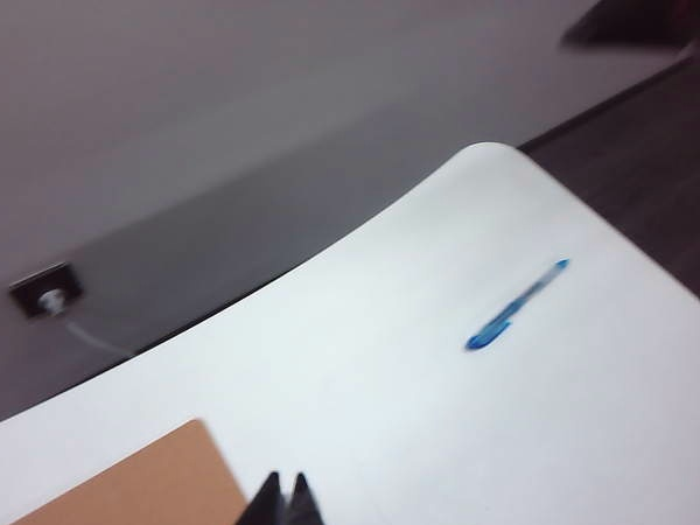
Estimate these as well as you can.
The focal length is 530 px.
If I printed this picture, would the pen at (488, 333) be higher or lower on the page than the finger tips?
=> Higher.
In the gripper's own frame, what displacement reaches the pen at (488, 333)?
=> Right: 5.6 inches; down: 7.5 inches; forward: 13.0 inches.
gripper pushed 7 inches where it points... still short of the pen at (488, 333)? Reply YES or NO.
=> YES.
